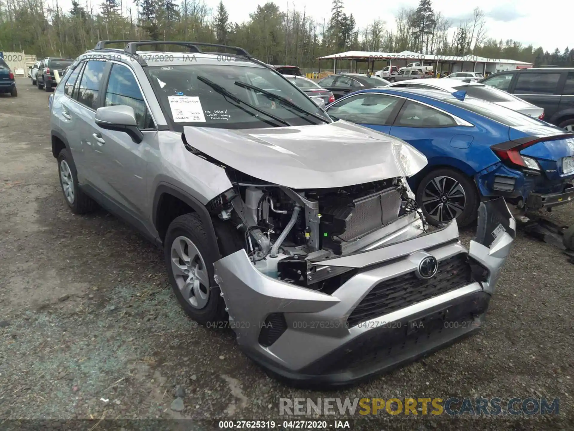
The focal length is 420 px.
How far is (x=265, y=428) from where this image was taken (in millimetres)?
2246

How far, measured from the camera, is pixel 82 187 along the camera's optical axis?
462cm

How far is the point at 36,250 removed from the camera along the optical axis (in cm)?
425

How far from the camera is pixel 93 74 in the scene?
436 cm

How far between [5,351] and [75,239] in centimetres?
192

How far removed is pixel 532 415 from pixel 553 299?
1506 mm

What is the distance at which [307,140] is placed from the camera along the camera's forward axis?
2.88 meters

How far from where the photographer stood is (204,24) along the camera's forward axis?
6431cm

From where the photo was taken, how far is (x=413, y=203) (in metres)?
3.22

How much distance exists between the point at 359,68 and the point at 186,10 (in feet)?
90.1

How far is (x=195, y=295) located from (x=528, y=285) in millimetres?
2899

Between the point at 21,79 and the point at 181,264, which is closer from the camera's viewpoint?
the point at 181,264

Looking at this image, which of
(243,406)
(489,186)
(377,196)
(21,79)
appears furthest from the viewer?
(21,79)

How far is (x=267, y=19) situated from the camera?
66.9m

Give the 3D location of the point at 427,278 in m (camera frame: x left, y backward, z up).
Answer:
(-0.80, -2.39, -0.36)

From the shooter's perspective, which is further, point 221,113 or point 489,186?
point 489,186

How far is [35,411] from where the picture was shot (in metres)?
2.29

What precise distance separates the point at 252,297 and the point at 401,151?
5.14 ft

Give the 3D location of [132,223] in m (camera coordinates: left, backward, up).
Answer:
(1.37, -3.73, -0.07)

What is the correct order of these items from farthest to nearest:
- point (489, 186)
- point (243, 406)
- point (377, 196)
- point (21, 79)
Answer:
point (21, 79)
point (489, 186)
point (377, 196)
point (243, 406)

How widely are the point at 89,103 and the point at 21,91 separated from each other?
22630mm

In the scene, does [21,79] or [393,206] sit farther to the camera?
[21,79]

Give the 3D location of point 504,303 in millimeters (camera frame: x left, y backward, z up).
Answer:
(-1768, -3420, -718)
